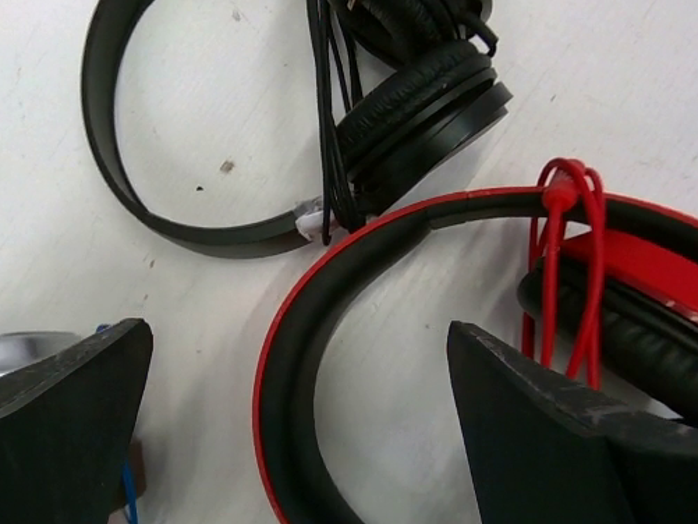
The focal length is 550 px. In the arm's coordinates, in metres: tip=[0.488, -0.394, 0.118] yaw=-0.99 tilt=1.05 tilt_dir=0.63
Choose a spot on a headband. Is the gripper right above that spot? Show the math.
Headband: pixel (298, 407)
Spot straight below the gripper: (315, 342)
Error right in the image ≈ -0.006 m
Error up in the image ≈ -0.024 m
Image right, in the arm's axes = (cos(yaw), sin(yaw)) = (cos(-0.99), sin(-0.99)) = (0.549, -0.836)
Image up, in the arm's axes = (-sin(yaw), cos(yaw)) = (0.836, 0.549)
Move = error right × image right + error up × image up = -0.006 × (0.549, -0.836) + (-0.024) × (0.836, 0.549) = (-0.023, -0.008) m
Goal = tip + move = (0.488, -0.394) + (-0.023, -0.008) = (0.465, -0.402) m
Distance to move = √((-0.023)² + (-0.008)²) = 0.024 m
Lined up (within 0.02 m)? 0.024 ≥ 0.02, so no
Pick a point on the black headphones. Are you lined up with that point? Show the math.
Black headphones: pixel (424, 101)
Spot straight below the gripper: (315, 342)
Error right in the image ≈ 0.040 m
Error up in the image ≈ 0.079 m
Image right, in the arm's axes = (cos(yaw), sin(yaw)) = (cos(-0.99), sin(-0.99)) = (0.549, -0.836)
Image up, in the arm's axes = (-sin(yaw), cos(yaw)) = (0.836, 0.549)
Move = error right × image right + error up × image up = 0.040 × (0.549, -0.836) + 0.079 × (0.836, 0.549) = (0.088, 0.010) m
Goal = tip + move = (0.488, -0.394) + (0.088, 0.010) = (0.576, -0.384) m
Distance to move = √(0.088² + 0.010²) = 0.089 m
Lined up (within 0.02 m)? 0.089 ≥ 0.02, so no
